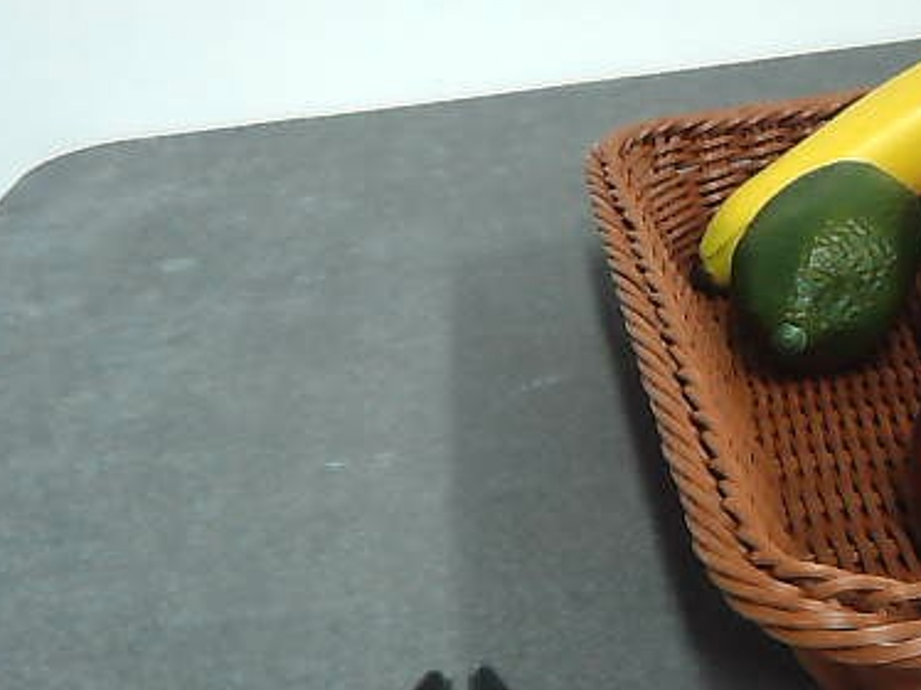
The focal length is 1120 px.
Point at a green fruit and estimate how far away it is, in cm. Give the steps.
Position in the image: (828, 259)
Opposite edges: (769, 353), (886, 176)
Span in the image = √((886 - 769)² + (353 - 176)²) = 212 px
True span ≈ 6.9 cm
Depth = focal length · true span / span in the image = 1120 · 6.9 / 212 = 36.5 cm
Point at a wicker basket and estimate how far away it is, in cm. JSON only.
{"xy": [784, 469], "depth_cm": 32.7}
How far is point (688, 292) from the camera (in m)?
0.396
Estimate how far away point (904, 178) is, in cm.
39.3
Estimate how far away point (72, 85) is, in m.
0.696
